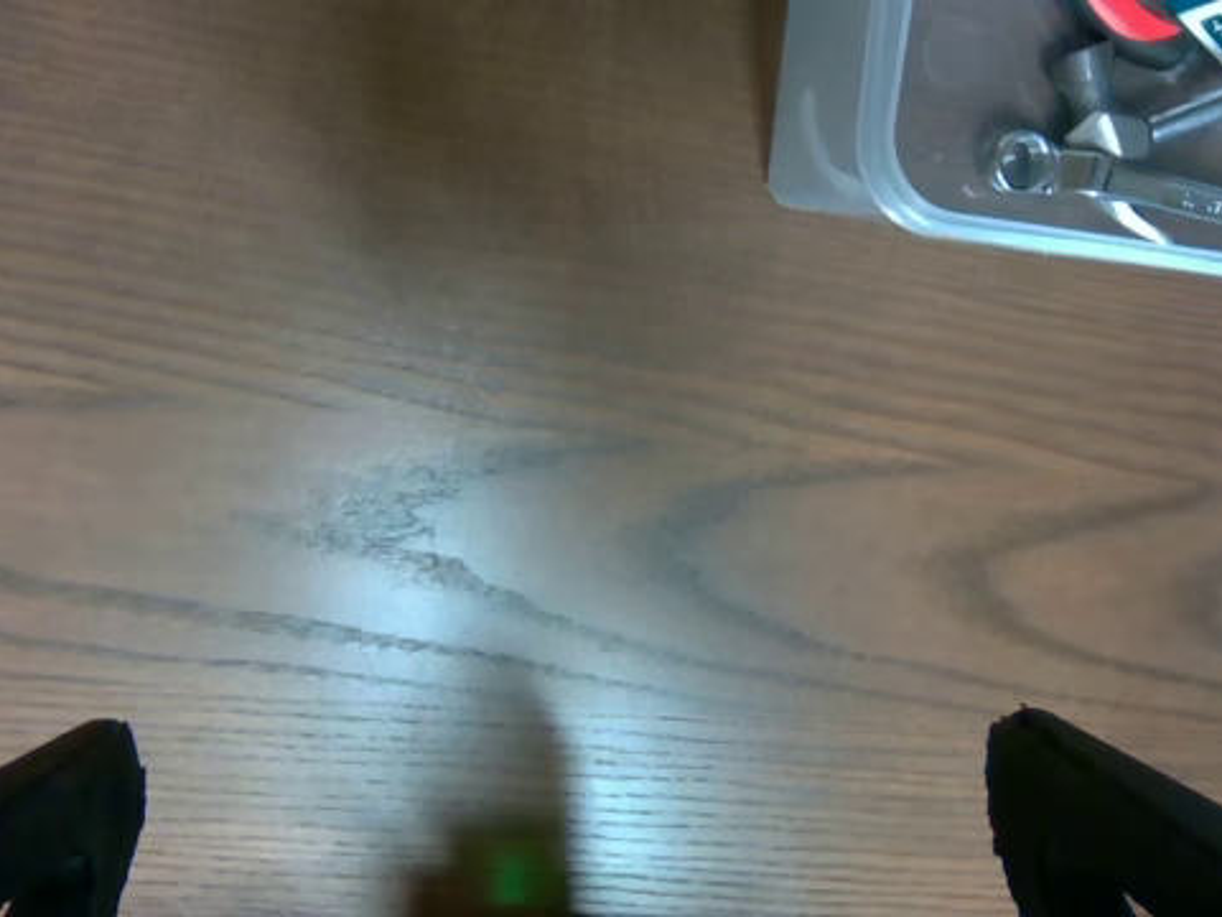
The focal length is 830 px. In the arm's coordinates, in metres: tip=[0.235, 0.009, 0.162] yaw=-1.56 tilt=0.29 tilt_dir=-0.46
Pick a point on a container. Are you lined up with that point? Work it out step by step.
Container: pixel (950, 80)
Where the gripper would land: (516, 456)
Gap right in the image: about 0.134 m
Gap up in the image: about 0.118 m
Image right, in the arm's axes = (cos(yaw), sin(yaw)) = (cos(-1.56), sin(-1.56)) = (0.011, -1.000)
Image up, in the arm's axes = (-sin(yaw), cos(yaw)) = (1.000, 0.011)
Move = gap right * image right + gap up * image up = 0.134 * (0.011, -1.000) + 0.118 * (1.000, 0.011) = (0.119, -0.133) m
Target = tip + move = (0.235, 0.009) + (0.119, -0.133) = (0.354, -0.124) m
Distance to move = sqrt(0.119^2 + (-0.133)^2) = 0.178 m
Lined up (within 0.02 m)? 0.178 >= 0.02, so no
